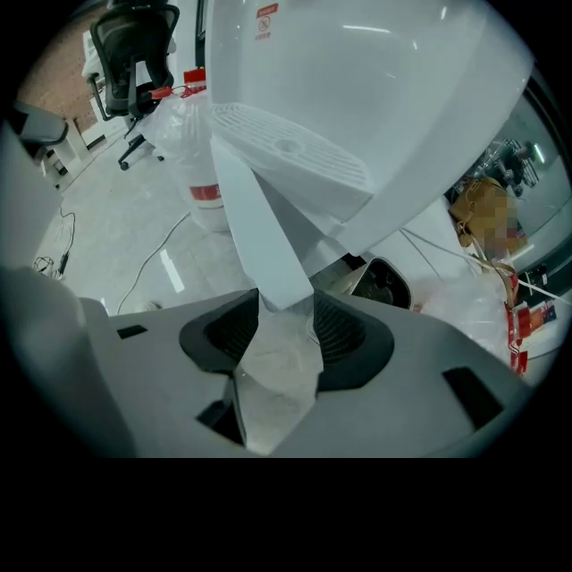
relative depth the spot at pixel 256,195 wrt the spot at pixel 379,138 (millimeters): 62
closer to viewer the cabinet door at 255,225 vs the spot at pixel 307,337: cabinet door at 255,225
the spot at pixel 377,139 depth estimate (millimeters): 67
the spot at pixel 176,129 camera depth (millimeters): 203
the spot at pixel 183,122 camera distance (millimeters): 199
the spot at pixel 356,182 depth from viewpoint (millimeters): 75
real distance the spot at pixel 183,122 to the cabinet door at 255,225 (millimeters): 293
